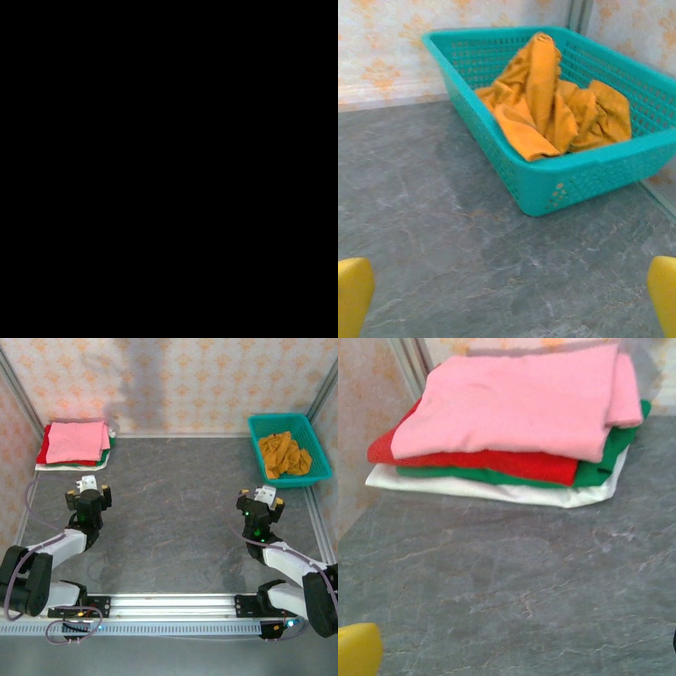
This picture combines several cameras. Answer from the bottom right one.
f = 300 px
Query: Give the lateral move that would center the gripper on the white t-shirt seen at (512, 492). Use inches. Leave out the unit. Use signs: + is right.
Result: -0.6
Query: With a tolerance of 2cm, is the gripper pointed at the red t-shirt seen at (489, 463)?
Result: no
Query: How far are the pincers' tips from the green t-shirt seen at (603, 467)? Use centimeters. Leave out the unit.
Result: 22.7
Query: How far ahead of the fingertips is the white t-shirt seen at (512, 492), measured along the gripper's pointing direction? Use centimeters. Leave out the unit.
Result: 22.8
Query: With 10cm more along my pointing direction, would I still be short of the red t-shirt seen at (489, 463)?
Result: yes
